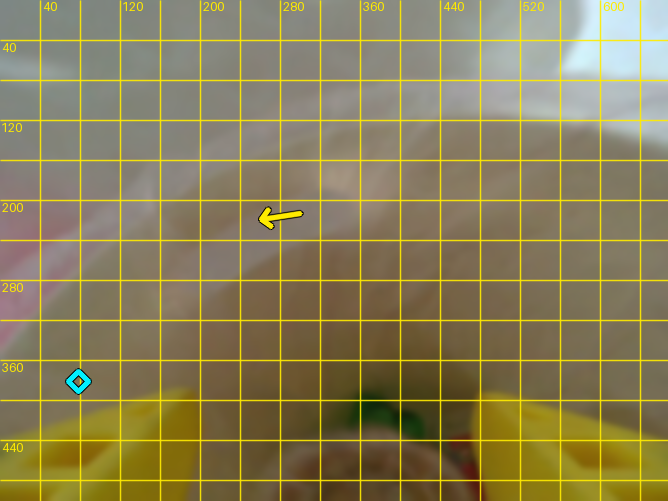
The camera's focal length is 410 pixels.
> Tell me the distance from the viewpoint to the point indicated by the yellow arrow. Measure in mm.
187 mm.
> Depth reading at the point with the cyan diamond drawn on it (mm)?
158 mm.
